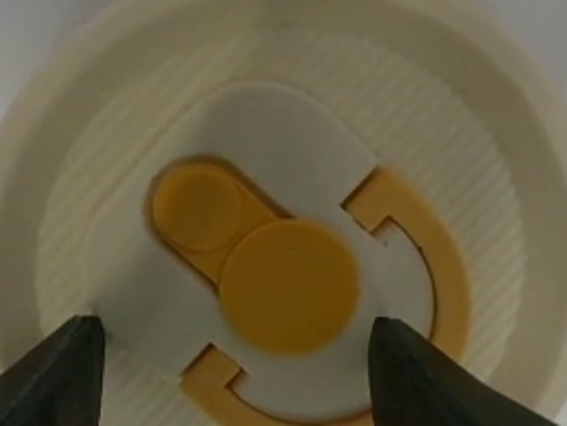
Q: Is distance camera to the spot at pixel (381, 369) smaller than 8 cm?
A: no
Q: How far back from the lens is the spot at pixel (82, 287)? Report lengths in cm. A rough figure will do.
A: 15 cm
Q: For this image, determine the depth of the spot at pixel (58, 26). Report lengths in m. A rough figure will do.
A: 0.20 m
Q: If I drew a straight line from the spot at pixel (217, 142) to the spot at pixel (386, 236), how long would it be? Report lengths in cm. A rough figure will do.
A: 3 cm
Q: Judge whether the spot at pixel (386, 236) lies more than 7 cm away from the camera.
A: yes
